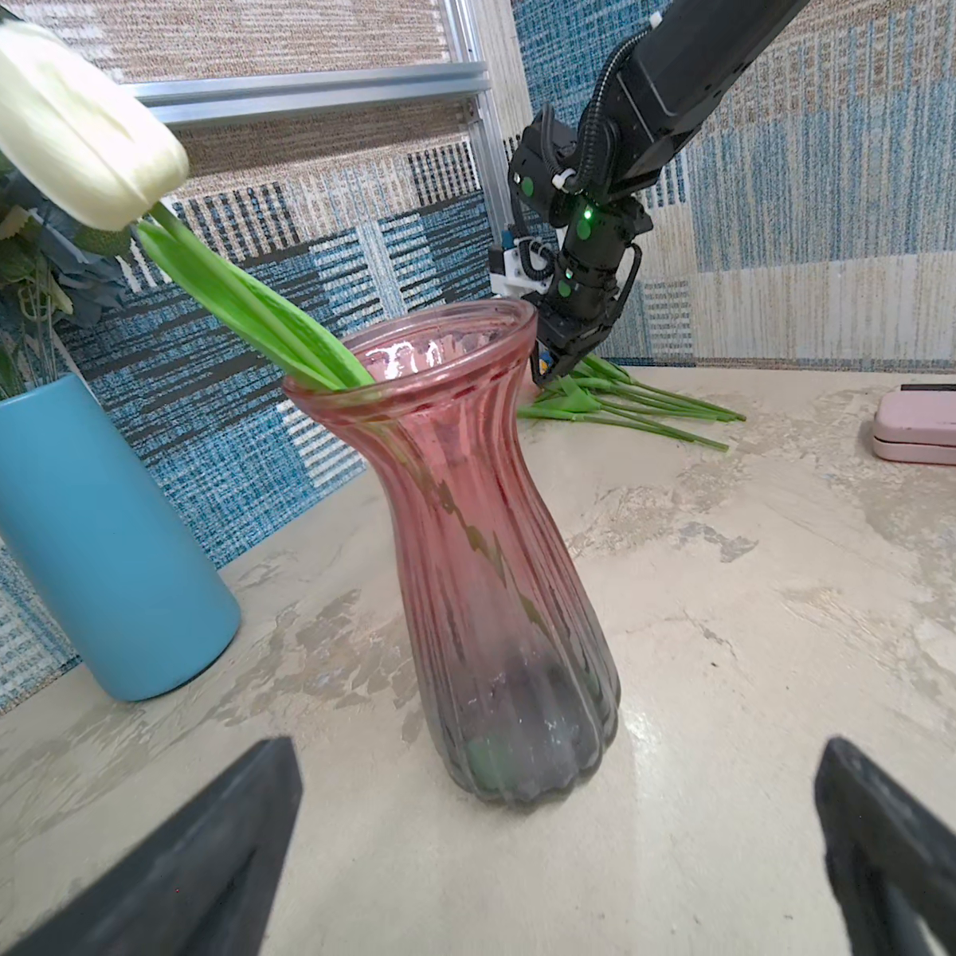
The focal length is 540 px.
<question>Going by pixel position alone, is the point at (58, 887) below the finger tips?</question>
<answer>Yes</answer>
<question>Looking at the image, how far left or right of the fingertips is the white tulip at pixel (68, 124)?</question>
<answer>12.0 centimetres to the left</answer>
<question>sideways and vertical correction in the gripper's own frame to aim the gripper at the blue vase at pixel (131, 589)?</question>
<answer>28.6 centimetres to the left, then 15.2 centimetres down</answer>
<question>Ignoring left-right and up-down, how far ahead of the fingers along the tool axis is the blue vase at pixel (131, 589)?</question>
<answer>Approximately 23.6 centimetres</answer>
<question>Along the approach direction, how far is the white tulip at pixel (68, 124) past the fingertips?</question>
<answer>Approximately 9.6 centimetres</answer>
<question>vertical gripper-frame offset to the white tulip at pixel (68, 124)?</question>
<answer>9.9 centimetres up</answer>
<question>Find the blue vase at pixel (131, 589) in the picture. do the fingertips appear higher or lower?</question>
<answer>Lower</answer>
